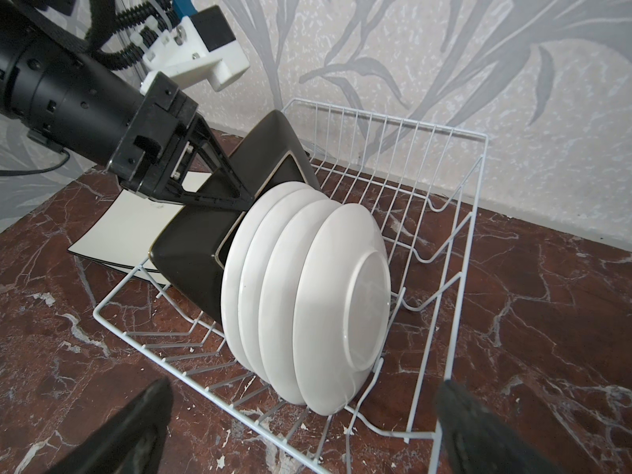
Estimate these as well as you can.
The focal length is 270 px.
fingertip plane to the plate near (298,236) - 6 in.
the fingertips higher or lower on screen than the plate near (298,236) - Lower.
